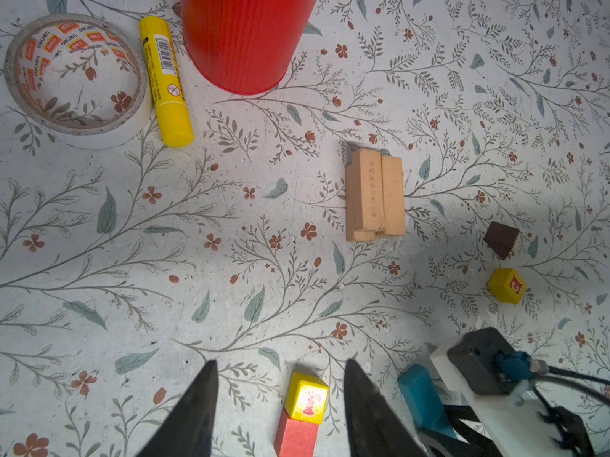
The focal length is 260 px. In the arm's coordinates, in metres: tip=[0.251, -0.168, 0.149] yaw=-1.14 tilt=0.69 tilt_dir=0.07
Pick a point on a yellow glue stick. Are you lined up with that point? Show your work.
Yellow glue stick: at (171, 110)
Spot straight below the gripper: (233, 318)
Offset right in the picture ≈ -0.057 m
Offset up in the picture ≈ 0.158 m
Picture right, in the arm's axes = (cos(yaw), sin(yaw)) = (cos(-1.14), sin(-1.14)) = (0.418, -0.909)
Picture up, in the arm's axes = (-sin(yaw), cos(yaw)) = (0.909, 0.418)
Move = offset right * picture right + offset up * picture up = -0.057 * (0.418, -0.909) + 0.158 * (0.909, 0.418) = (0.120, 0.118) m
New position = tip + move = (0.251, -0.168) + (0.120, 0.118) = (0.371, -0.050) m
Length of the move = sqrt(0.120^2 + 0.118^2) = 0.168 m
Lined up (within 0.02 m)? 0.168 >= 0.02, so no
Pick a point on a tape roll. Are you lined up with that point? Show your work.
Tape roll: at (75, 64)
Spot straight below the gripper: (233, 318)
Offset right in the picture ≈ -0.137 m
Offset up in the picture ≈ 0.198 m
Picture right, in the arm's axes = (cos(yaw), sin(yaw)) = (cos(-1.14), sin(-1.14)) = (0.418, -0.909)
Picture up, in the arm's axes = (-sin(yaw), cos(yaw)) = (0.909, 0.418)
Move = offset right * picture right + offset up * picture up = -0.137 * (0.418, -0.909) + 0.198 * (0.909, 0.418) = (0.123, 0.207) m
New position = tip + move = (0.251, -0.168) + (0.123, 0.207) = (0.374, 0.039) m
Length of the move = sqrt(0.123^2 + 0.207^2) = 0.241 m
Lined up (within 0.02 m)? 0.241 >= 0.02, so no
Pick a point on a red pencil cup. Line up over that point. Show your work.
Red pencil cup: at (240, 35)
Spot straight below the gripper: (233, 318)
Offset right in the picture ≈ -0.009 m (measured in the arm's xy plane; from this camera angle, the point appears right of the landing spot)
Offset up in the picture ≈ 0.199 m
Picture right, in the arm's axes = (cos(yaw), sin(yaw)) = (cos(-1.14), sin(-1.14)) = (0.418, -0.909)
Picture up, in the arm's axes = (-sin(yaw), cos(yaw)) = (0.909, 0.418)
Move = offset right * picture right + offset up * picture up = -0.009 * (0.418, -0.909) + 0.199 * (0.909, 0.418) = (0.177, 0.091) m
New position = tip + move = (0.251, -0.168) + (0.177, 0.091) = (0.428, -0.077) m
Length of the move = sqrt(0.177^2 + 0.091^2) = 0.199 m
Lined up already (within 0.02 m)? 0.199 >= 0.02, so no
